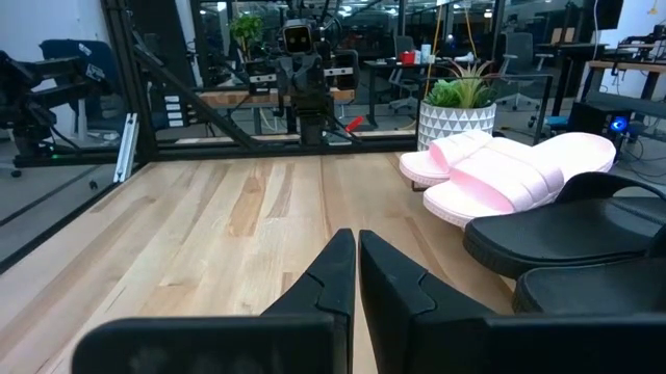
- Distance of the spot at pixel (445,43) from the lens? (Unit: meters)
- 4.7 metres
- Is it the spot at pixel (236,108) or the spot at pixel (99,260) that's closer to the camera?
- the spot at pixel (99,260)
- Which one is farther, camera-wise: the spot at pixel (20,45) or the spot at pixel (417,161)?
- the spot at pixel (20,45)
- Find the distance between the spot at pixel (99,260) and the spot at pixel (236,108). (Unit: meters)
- 1.4 metres
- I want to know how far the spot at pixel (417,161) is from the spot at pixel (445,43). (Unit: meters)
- 4.9 metres
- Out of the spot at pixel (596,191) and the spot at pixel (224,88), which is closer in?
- the spot at pixel (596,191)
